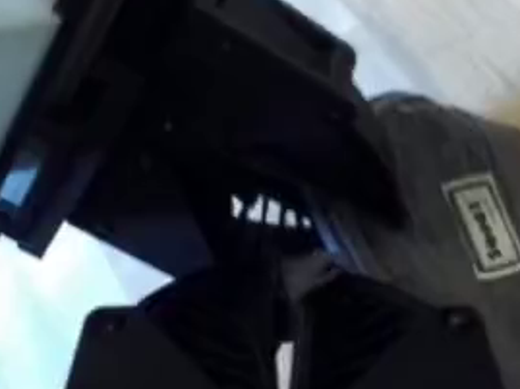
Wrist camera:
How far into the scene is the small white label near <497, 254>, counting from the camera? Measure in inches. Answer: 9.3 in
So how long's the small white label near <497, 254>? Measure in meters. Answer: 0.035 m
